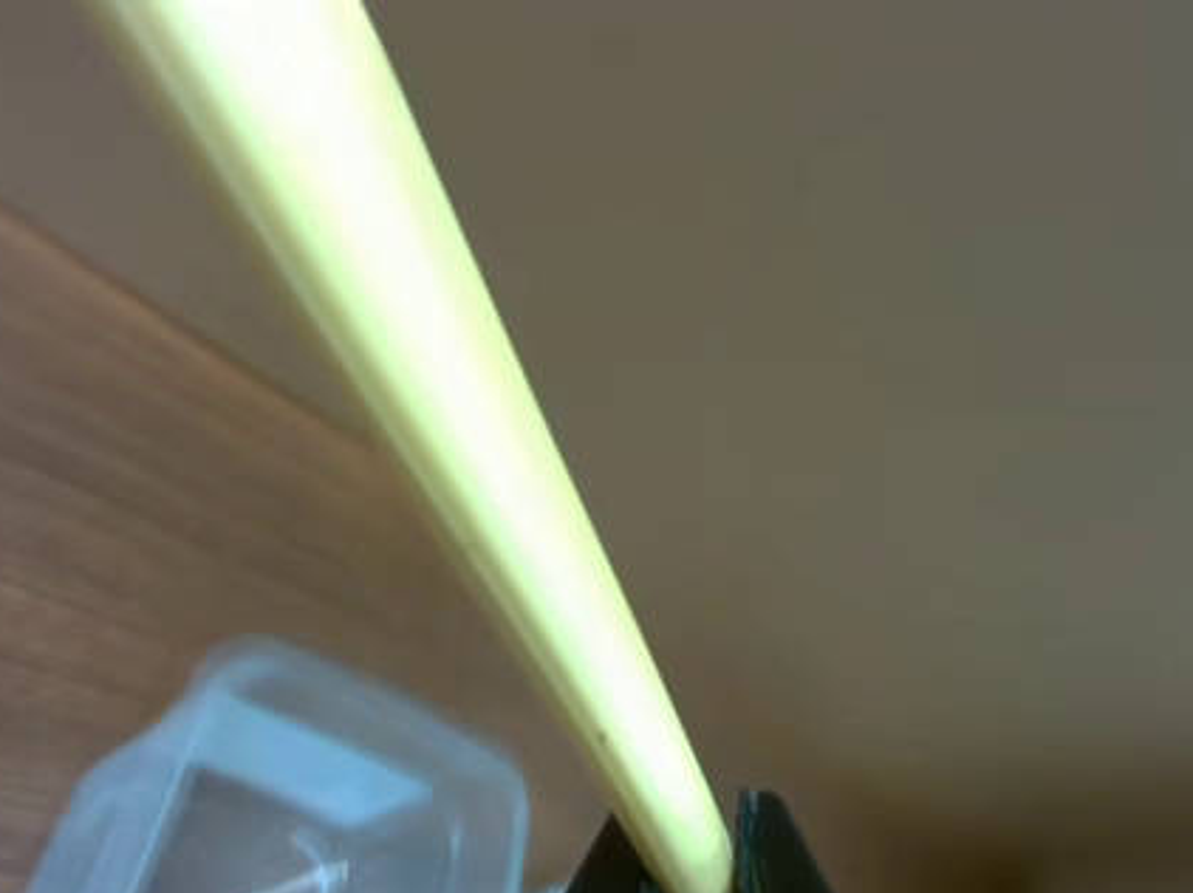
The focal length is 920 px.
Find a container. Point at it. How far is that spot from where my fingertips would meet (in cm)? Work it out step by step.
Where the fingertips would meet: at (699, 836), depth ≈ 9.5 cm
Container: at (281, 877), depth ≈ 36.0 cm
Ahead = object depth - fingertip depth = 36.0 - 9.5 = 26.5 cm
Right of the fingertips ≈ -16.8 cm
Down from the fingertips ≈ 11.1 cm
Total distance = √(ahead² + right² + down²) = √(26.5² + (-16.8)² + 11.1²) = 33.3 cm
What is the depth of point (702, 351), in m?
0.424
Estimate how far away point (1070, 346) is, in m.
0.413
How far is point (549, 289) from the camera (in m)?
0.398
